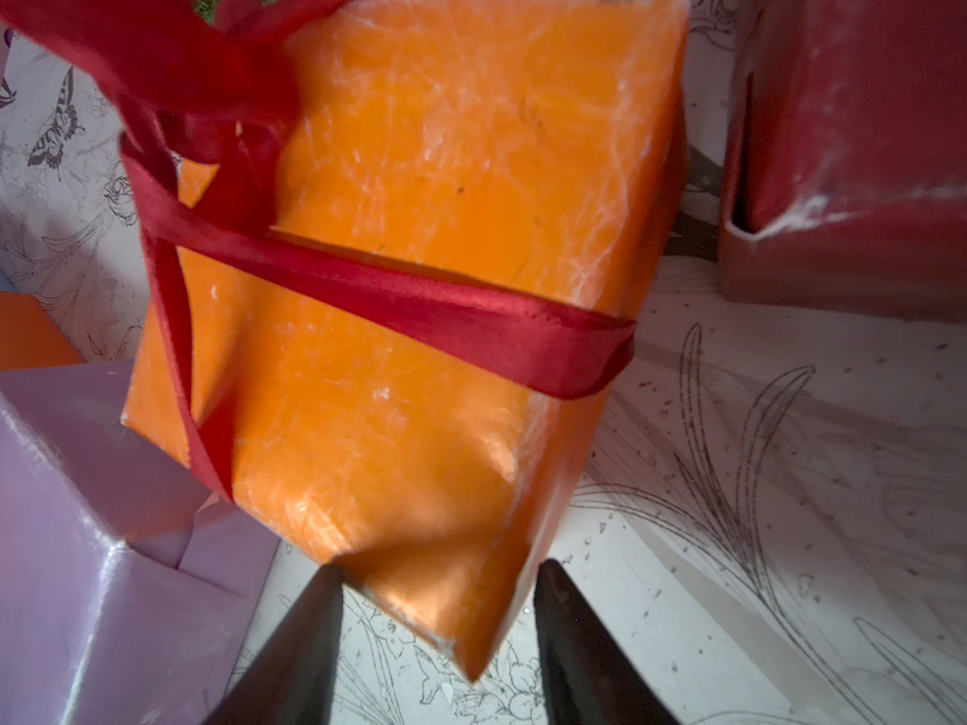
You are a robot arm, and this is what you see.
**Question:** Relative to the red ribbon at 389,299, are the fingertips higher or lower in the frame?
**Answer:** lower

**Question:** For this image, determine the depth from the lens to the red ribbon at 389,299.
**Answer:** 8.8 cm

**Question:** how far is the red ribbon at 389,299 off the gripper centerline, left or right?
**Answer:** left by 1.1 cm

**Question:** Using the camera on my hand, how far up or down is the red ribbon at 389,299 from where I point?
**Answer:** up by 5.8 cm

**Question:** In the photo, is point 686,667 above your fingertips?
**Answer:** no

